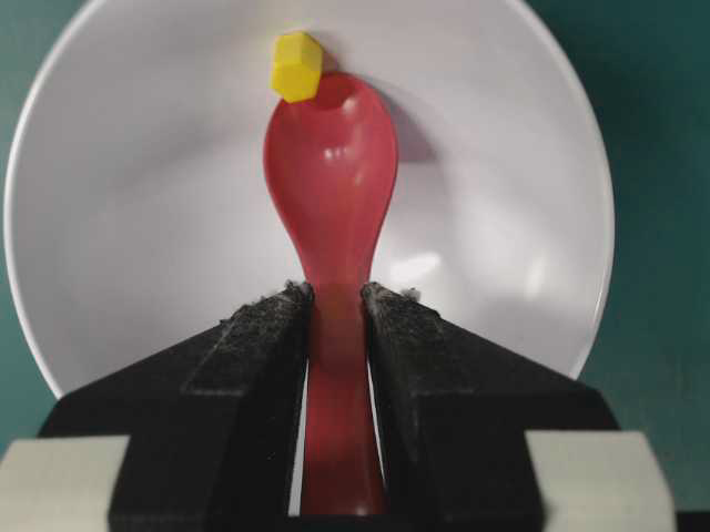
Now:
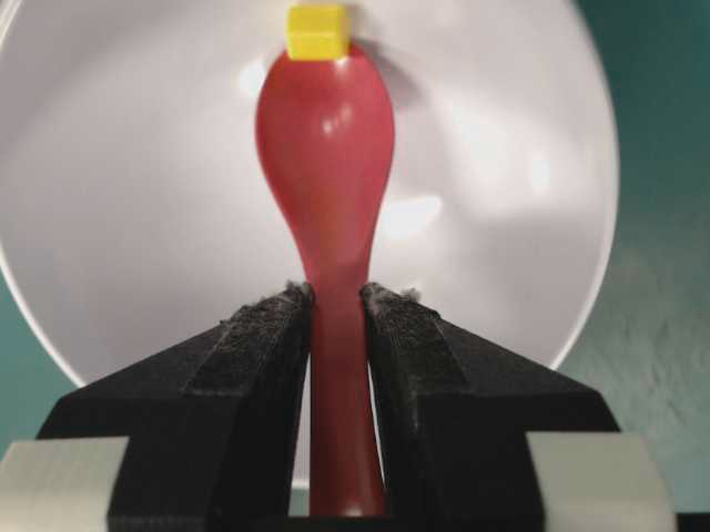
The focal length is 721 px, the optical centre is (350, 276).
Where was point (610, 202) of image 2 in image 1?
[598, 285]
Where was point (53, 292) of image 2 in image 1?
[45, 273]
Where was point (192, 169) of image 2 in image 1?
[205, 205]
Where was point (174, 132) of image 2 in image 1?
[198, 166]
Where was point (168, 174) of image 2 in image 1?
[181, 203]
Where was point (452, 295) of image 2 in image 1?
hidden
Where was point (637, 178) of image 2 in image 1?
[618, 303]
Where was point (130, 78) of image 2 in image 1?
[172, 105]
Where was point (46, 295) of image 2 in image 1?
[37, 274]
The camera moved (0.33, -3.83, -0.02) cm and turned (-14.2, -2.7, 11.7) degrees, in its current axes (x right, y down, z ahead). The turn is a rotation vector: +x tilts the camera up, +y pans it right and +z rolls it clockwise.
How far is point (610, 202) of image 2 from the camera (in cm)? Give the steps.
In image 1: (598, 285)
Lens distortion: small
Corrected for the turn = (598, 285) rotated by (14.2, 2.7, -11.7) degrees = (624, 45)
Shift in y = 45 − 202 = -157 px
Pixels from centre = 45 − 276 = -231 px
Depth = (focal length × move down − pixels from centre × move ahead) / shift = (721 × (-3.83) − (-231) × (-0.02)) / (-157) = (-2761.43 − 4.62) / (-157) = -2766.05 / (-157) = 17.6 cm
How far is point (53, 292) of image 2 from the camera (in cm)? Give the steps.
In image 1: (45, 273)
Lens distortion: small
Corrected for the turn = (45, 273) rotated by (14.2, 2.7, -11.7) degrees = (66, 153)
Shift in y = 153 − 292 = -139 px
Pixels from centre = 153 − 276 = -123 px
Depth = (focal length × move down − pixels from centre × move ahead) / shift = (721 × (-3.83) − (-123) × (-0.02)) / (-139) = (-2761.43 − 2.46) / (-139) = -2763.89 / (-139) = 19.9 cm
